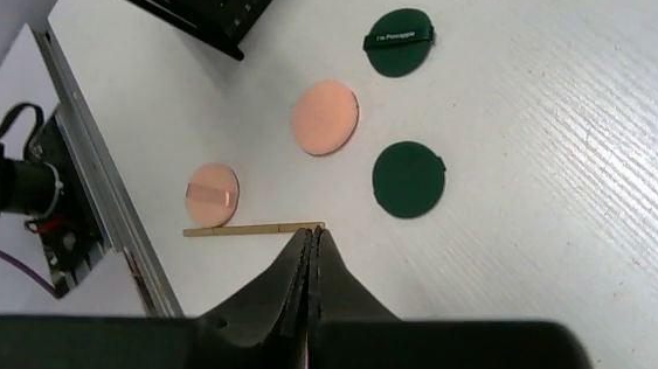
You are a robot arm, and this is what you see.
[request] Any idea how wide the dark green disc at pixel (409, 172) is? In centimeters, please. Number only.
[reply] 5.1
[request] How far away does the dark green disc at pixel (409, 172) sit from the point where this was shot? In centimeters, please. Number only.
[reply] 31.7
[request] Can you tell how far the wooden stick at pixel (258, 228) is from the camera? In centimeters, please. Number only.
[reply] 38.2
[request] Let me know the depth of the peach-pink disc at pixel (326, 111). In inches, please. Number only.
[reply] 14.2
